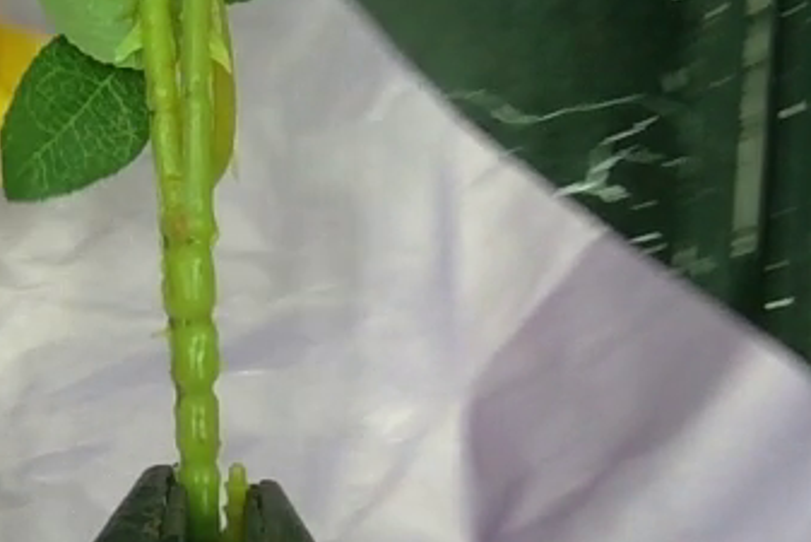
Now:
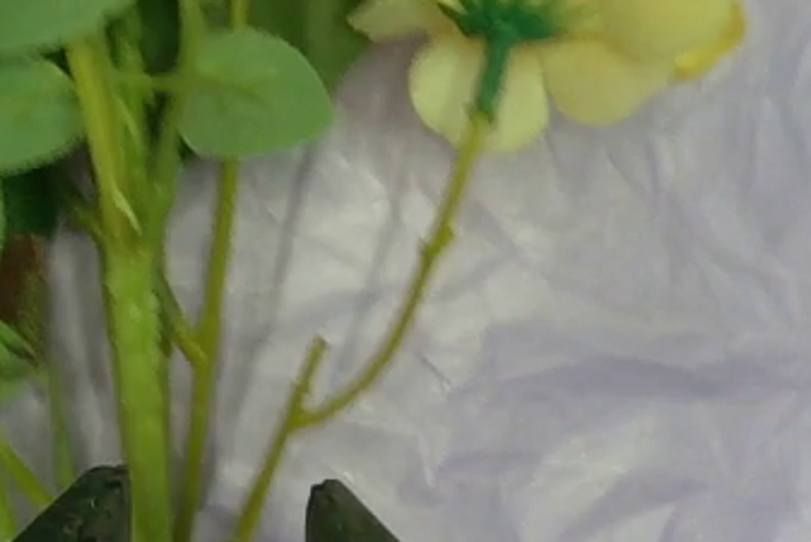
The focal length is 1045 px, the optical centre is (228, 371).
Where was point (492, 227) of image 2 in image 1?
[6, 275]
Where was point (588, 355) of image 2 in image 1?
[122, 356]
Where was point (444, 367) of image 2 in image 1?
out of view
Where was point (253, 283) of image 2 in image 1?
out of view
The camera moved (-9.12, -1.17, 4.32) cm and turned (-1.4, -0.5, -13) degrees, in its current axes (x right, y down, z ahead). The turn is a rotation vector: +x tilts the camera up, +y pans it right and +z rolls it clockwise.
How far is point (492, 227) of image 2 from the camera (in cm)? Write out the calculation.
Match in image 1: (6, 275)
Lens distortion: small
Without the rotation = (6, 275) rotated by (1.4, 0.5, 13) degrees = (45, 203)
Parallax in x = 45 - 492 = -447 px
Pixels from centre = 45 - 228 = -183 px
Depth = (focal length * move right - pixels from centre * move ahead) / parallax = (1045 * (-9.12) - (-183) * 4.32) / (-447) = (-9530.4 - (-790.56)) / (-447) = -8739.84 / (-447) = 19.6 cm
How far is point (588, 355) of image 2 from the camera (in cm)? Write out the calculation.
Match in image 1: (122, 356)
Lens distortion: small
Without the rotation = (122, 356) rotated by (1.4, 0.5, 13) degrees = (140, 308)
Parallax in x = 140 - 588 = -448 px
Pixels from centre = 140 - 228 = -88 px
Depth = (focal length * move right - pixels from centre * move ahead) / parallax = (1045 * (-9.12) - (-88) * 4.32) / (-448) = (-9530.4 - (-380.16)) / (-448) = -9150.24 / (-448) = 20.4 cm
